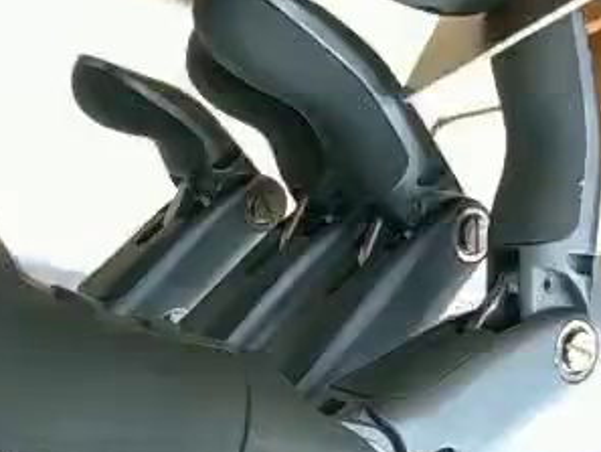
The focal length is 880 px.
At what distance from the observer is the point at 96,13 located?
333 mm

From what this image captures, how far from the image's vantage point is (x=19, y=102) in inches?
15.43

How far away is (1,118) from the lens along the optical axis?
1.327ft

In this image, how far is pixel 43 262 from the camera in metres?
0.57

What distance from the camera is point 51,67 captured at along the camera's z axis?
0.36m

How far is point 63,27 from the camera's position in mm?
340

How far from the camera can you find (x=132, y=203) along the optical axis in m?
0.51
